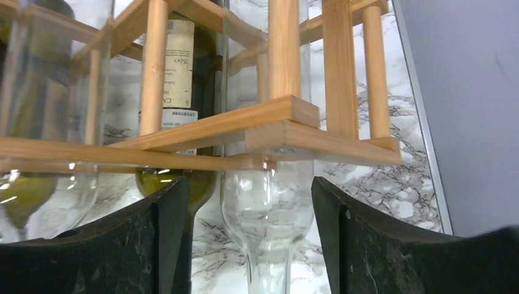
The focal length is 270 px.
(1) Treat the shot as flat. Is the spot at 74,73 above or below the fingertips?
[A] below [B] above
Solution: B
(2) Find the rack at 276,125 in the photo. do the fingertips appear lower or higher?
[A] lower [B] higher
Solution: A
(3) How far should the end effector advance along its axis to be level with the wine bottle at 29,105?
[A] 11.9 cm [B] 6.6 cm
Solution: B
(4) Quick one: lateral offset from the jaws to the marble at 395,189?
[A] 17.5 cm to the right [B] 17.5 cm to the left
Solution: A
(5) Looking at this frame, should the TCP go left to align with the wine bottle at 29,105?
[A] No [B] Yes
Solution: B
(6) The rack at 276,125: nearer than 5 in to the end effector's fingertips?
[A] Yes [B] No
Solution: A
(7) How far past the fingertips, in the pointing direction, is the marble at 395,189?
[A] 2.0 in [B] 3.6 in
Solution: B
